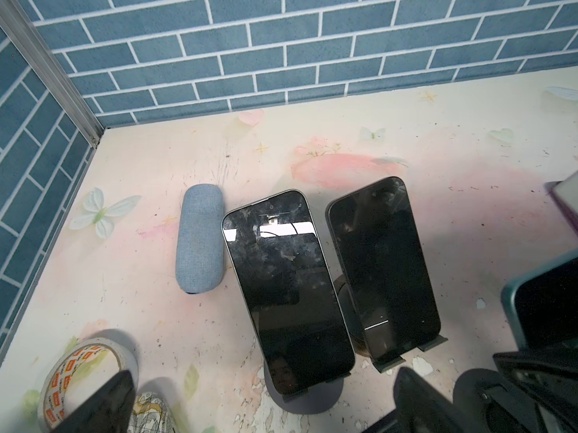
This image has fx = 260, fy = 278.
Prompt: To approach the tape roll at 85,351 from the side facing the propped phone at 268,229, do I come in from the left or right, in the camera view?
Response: Right.

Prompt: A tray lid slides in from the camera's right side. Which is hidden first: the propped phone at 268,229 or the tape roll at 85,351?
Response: The propped phone.

